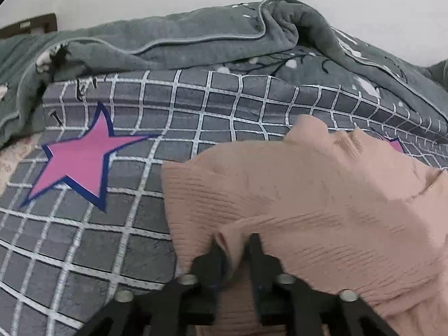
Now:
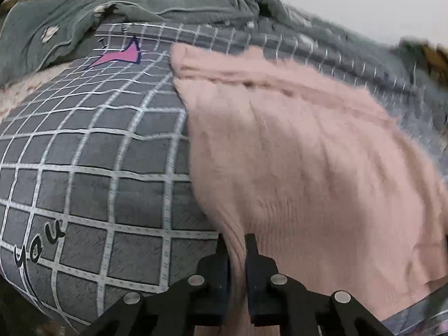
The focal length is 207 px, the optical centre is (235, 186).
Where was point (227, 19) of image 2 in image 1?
[254, 56]
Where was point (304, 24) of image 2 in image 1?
[359, 60]
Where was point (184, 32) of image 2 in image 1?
[184, 89]
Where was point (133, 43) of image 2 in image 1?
[101, 115]
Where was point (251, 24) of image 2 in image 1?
[292, 64]
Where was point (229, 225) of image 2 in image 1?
moved
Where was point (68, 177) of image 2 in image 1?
out of view
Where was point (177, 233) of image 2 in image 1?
out of view
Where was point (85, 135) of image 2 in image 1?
out of view
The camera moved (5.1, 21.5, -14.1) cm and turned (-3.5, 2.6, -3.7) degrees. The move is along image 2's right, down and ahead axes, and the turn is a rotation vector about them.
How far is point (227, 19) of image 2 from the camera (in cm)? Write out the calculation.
In image 1: (254, 56)
Lens distortion: too large to triangulate
Estimated depth ~ 41.0 cm
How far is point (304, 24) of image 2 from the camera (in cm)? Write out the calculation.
In image 1: (359, 60)
Lens distortion: too large to triangulate
Estimated depth ~ 44.0 cm
